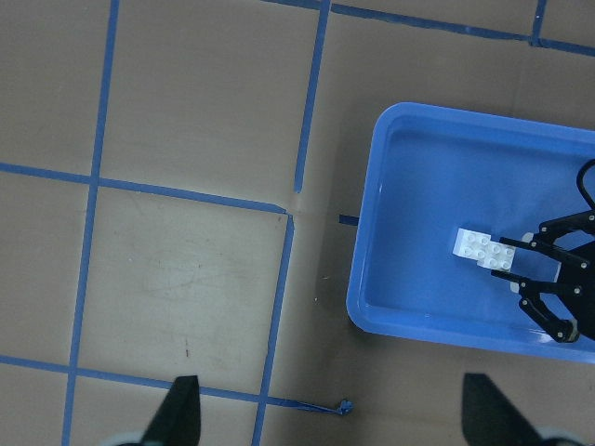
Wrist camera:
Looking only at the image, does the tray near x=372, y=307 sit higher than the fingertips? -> yes
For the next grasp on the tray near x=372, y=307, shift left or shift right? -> right
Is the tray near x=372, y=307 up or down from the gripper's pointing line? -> down
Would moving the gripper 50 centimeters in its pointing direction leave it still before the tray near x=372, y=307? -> no
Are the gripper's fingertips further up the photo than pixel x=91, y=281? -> no
